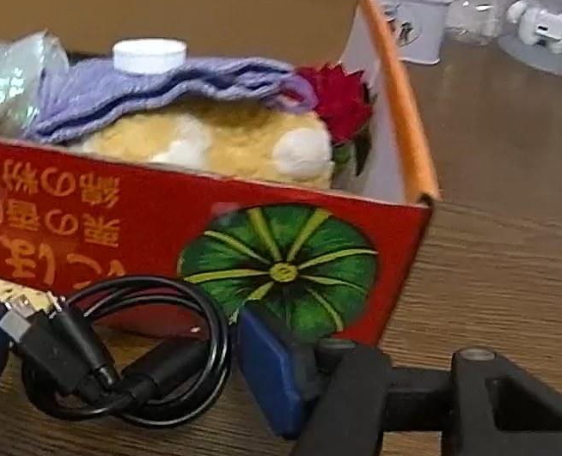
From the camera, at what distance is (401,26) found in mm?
474

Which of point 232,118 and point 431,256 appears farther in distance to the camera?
point 431,256

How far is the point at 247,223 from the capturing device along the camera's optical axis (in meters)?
0.180

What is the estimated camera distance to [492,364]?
94mm

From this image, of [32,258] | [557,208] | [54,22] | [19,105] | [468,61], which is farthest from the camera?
[468,61]

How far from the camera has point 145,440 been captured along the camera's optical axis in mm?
181

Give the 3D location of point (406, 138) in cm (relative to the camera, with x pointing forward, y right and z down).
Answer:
(21.1, 4.3, -2.9)

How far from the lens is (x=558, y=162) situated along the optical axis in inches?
15.23

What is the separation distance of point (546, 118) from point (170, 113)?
1.123 feet

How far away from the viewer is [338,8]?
0.365m

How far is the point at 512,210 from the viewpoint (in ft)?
1.077

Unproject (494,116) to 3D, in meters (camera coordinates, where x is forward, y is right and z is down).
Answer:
(0.431, 0.154, -0.074)

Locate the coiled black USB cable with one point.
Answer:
[122,350]

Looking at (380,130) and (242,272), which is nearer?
(242,272)

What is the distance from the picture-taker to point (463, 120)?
1.363ft

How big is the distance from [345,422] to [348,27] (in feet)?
1.075

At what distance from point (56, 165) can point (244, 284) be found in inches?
2.62

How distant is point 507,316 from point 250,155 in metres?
0.130
